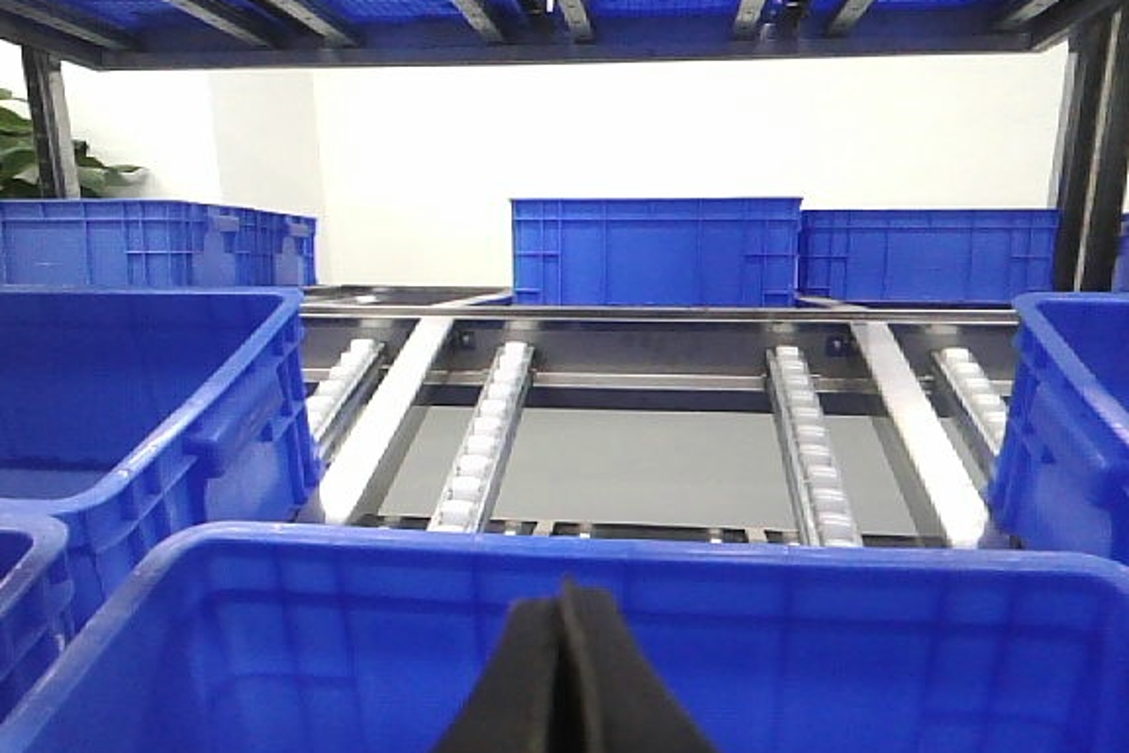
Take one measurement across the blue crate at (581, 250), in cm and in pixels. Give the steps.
Actual size: about 42.1 cm
Edges: (514, 251), (796, 251)
Size in the image = 796 - 514 = 282 px
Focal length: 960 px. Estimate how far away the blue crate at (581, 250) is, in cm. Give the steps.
Depth = focal length * actual size / size in the image = 960 * 42.1 / 282 = 143.3 cm
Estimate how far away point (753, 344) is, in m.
1.082
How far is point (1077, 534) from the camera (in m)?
0.587
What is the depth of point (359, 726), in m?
0.490
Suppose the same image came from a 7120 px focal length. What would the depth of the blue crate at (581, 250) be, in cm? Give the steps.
Depth = focal length * actual size / size in the image = 7120 * 42.1 / 282 = 1063.0 cm
